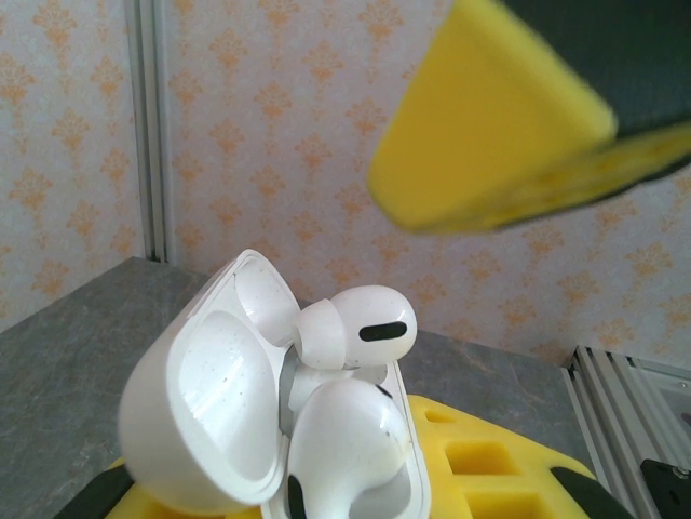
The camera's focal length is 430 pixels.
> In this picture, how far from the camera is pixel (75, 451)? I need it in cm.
about 38.8cm
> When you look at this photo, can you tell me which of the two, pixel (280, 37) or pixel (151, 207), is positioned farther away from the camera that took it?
pixel (151, 207)
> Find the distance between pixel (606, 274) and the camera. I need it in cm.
about 60.5cm
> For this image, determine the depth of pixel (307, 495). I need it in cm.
about 4.8cm
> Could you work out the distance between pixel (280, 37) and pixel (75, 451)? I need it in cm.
about 54.7cm
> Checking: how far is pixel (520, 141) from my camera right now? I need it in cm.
about 6.8cm
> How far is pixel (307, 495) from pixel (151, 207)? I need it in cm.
about 75.0cm
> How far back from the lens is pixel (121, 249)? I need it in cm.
about 69.5cm
